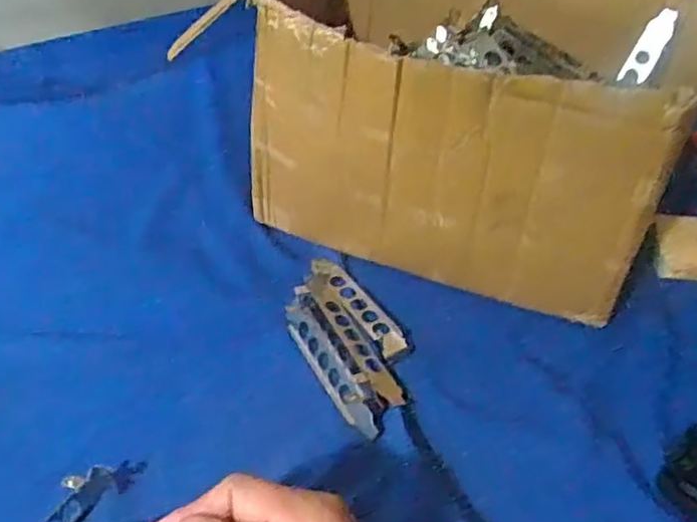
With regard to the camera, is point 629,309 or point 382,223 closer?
point 382,223

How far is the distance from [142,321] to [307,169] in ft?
0.545

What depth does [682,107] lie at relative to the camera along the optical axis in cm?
39.7

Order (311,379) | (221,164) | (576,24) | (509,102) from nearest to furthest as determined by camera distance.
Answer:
(509,102) → (311,379) → (576,24) → (221,164)

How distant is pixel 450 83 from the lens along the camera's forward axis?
0.421 m

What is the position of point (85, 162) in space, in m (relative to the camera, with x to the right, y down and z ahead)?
(-0.247, -0.093, 0.653)

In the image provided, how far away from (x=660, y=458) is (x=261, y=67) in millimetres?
360

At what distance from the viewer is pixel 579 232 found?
0.469 meters

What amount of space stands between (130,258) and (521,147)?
0.314 metres

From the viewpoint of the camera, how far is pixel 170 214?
0.587 m

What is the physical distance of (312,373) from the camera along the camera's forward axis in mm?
486

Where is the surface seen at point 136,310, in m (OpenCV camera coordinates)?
(-0.158, 0.037, 0.522)

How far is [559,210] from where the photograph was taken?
18.24 inches

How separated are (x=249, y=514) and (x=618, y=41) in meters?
0.449

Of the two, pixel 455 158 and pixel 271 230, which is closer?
pixel 455 158

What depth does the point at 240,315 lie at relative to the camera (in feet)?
1.707

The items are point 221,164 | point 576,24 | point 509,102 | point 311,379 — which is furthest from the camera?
point 221,164

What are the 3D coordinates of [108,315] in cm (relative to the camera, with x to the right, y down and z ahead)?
(-17.8, 4.1, 52.1)

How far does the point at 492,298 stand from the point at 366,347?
0.114 metres

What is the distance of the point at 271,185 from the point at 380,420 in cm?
20.6

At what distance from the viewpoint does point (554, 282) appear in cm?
51.8

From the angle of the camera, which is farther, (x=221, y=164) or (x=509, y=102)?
(x=221, y=164)

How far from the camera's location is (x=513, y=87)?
0.412 metres
